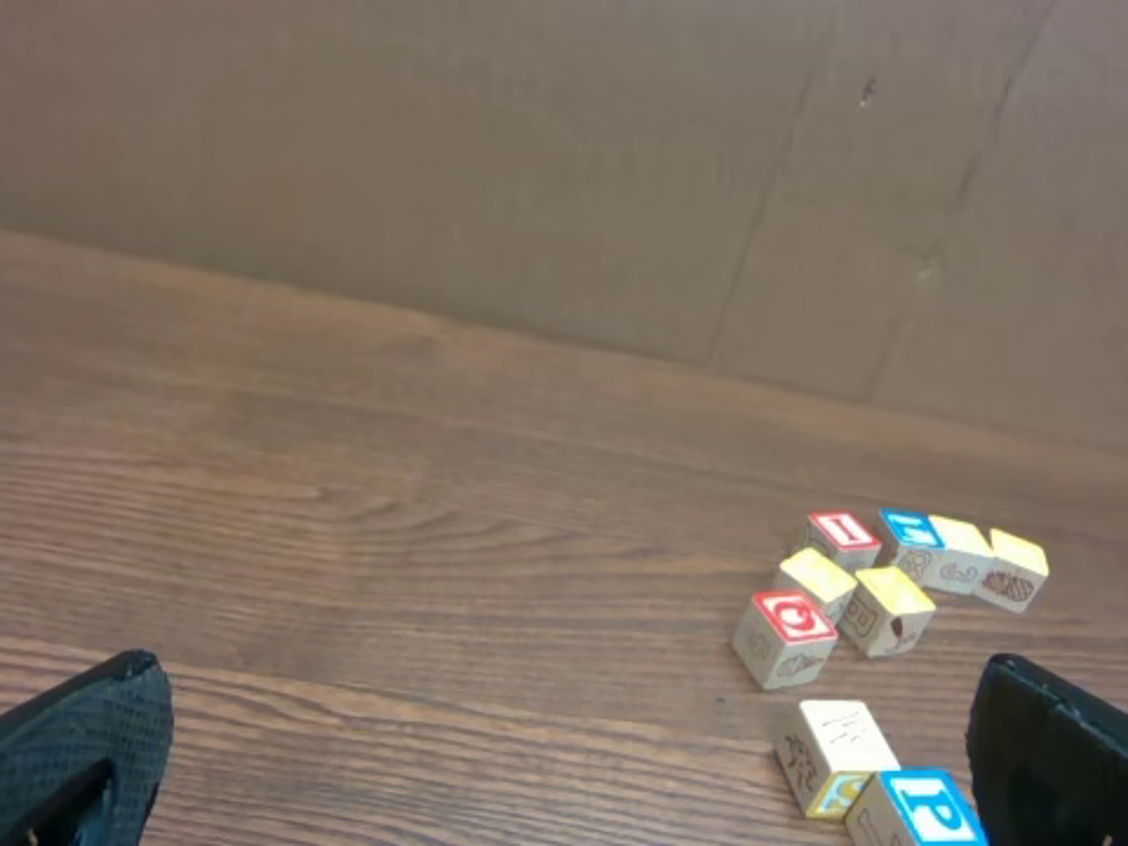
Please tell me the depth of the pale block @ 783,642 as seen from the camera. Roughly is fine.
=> It's roughly 32 cm from the lens.
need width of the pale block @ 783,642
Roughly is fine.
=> Close to 4 cm.
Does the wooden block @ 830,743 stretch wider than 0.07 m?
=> No.
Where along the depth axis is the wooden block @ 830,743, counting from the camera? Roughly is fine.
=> Depth: 28 cm.
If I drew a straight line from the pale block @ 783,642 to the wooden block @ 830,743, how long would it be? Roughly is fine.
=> roughly 5 cm
